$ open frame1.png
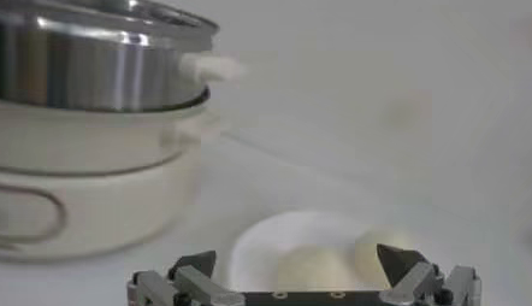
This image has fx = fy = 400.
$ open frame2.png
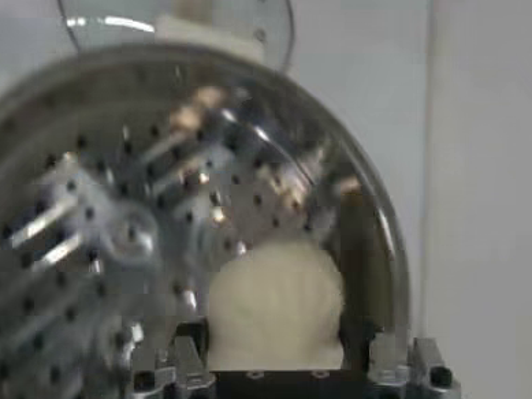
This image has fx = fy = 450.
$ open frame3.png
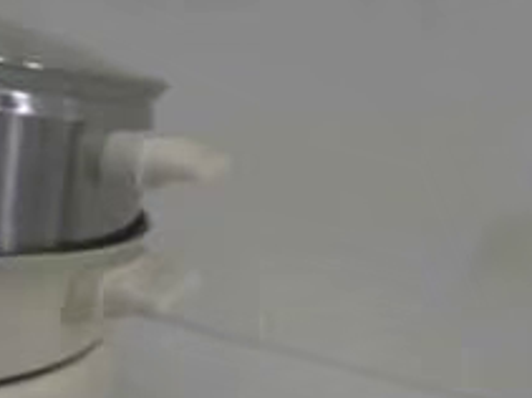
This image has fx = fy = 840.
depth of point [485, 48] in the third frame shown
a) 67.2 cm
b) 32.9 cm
a)

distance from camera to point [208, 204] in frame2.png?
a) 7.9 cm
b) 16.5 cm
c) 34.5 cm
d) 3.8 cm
c)

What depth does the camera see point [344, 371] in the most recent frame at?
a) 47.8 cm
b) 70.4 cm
b)

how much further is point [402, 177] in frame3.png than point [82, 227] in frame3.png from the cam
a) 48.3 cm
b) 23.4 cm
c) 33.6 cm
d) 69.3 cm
c)

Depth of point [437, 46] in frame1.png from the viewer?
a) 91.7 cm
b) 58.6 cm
b)

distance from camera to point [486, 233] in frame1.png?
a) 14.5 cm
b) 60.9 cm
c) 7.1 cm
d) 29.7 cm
b)

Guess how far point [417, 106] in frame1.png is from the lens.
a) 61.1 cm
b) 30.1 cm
a)

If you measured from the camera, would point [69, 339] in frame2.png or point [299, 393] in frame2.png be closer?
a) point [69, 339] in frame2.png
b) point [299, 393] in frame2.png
b)

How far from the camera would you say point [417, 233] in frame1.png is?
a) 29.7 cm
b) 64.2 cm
b)

